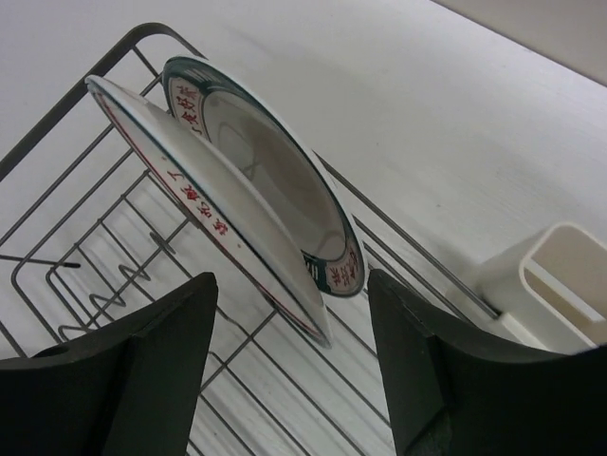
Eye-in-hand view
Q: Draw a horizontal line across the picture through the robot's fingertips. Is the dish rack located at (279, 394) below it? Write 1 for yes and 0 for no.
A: 1
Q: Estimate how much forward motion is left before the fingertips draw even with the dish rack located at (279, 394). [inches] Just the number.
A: 0.6
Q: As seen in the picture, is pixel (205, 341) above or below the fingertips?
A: below
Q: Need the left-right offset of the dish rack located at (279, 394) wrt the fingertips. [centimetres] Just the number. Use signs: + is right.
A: -1.7
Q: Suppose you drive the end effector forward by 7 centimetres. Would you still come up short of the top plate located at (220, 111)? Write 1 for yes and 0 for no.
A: 1
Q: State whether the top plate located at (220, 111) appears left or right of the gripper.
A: left
